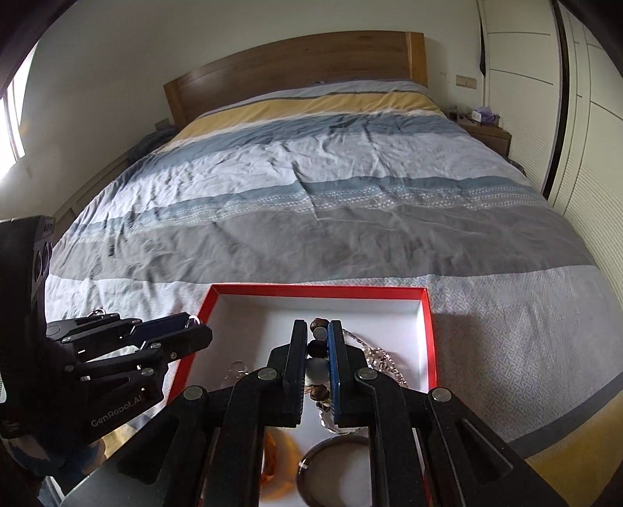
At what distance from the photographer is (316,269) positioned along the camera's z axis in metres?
0.273

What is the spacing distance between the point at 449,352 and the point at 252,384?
0.592ft

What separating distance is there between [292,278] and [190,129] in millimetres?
1397

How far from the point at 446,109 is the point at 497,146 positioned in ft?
1.564

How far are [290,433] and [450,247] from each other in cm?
26.5

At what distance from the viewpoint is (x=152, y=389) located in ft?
0.267

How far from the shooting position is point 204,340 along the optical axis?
0.152 metres

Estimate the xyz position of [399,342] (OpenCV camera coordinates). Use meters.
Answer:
(0.072, 0.067, 0.195)

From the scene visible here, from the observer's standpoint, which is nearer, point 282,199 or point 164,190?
point 282,199

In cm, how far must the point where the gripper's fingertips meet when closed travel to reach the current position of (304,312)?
10.1

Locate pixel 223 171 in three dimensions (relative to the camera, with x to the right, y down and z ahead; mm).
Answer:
(-258, -261, 591)

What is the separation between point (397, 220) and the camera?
0.317 m

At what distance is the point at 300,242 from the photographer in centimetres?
31.3

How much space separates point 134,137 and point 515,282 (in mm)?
2420

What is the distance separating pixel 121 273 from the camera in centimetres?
33.4

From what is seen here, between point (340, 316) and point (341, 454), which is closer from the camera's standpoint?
point (341, 454)

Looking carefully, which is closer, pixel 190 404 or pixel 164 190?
pixel 190 404

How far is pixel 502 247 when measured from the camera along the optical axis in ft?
0.823

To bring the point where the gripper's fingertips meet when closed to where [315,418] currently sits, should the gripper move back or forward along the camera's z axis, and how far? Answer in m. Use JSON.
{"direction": "forward", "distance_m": 0.036}

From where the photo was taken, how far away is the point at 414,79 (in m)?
1.094

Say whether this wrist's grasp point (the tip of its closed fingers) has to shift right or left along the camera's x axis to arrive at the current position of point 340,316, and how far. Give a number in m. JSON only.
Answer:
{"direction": "right", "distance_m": 0.021}

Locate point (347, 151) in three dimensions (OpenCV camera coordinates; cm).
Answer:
(7.4, -28.4, 54.5)

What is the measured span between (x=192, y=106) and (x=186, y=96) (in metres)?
0.107

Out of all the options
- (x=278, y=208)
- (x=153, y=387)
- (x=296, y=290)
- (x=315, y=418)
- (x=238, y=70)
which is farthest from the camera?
(x=238, y=70)

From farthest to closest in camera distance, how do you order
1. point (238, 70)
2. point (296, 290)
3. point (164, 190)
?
point (238, 70), point (164, 190), point (296, 290)

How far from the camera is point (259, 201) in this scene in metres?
0.422

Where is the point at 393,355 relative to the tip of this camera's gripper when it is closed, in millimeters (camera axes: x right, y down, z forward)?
(64, 40, 60)
